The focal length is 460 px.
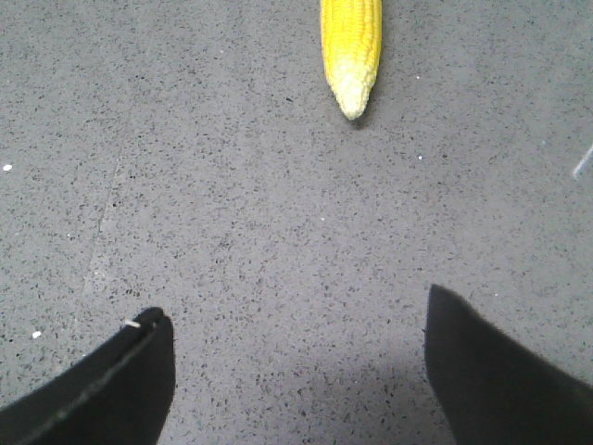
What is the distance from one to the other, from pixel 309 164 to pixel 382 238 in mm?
76

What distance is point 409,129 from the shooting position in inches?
13.54

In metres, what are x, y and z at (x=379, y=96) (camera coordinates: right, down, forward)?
(0.068, -0.091, 0.362)

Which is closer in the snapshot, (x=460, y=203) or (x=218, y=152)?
(x=460, y=203)

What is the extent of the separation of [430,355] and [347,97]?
0.789 feet

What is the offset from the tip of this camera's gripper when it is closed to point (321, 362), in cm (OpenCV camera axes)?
(1.3, 5.3, 14.0)

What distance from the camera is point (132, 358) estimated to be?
90 mm

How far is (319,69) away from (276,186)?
12.2 cm

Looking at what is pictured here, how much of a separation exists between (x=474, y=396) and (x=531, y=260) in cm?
22.5

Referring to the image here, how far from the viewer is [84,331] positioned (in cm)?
26.9

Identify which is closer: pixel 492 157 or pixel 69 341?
pixel 69 341

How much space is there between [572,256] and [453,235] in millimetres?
72

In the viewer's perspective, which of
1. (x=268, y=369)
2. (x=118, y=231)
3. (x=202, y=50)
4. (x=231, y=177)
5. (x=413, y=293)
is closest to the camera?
(x=268, y=369)

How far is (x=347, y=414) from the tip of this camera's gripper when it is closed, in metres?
0.150

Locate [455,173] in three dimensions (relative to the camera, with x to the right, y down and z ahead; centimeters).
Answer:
(11.4, -2.7, 32.2)

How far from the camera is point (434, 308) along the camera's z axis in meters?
0.114

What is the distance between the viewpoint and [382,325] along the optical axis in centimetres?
26.7

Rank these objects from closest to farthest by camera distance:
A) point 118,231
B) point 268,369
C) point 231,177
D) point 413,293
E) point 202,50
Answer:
point 268,369
point 413,293
point 118,231
point 231,177
point 202,50

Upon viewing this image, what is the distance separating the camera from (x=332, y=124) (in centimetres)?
34.8

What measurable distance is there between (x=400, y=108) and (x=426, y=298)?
0.506 feet

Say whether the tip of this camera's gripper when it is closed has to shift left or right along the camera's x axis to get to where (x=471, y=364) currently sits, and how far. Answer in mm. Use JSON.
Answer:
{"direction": "right", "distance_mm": 32}

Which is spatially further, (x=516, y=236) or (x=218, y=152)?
(x=218, y=152)

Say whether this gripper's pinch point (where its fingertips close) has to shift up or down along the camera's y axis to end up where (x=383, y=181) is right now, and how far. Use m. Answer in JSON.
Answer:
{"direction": "up", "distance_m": 0.053}

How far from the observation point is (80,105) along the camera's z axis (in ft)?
1.186

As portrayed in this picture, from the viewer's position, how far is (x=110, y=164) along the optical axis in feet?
1.087

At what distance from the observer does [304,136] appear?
342 millimetres

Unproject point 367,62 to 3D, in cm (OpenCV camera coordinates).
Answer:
(5.3, -10.8, 33.1)
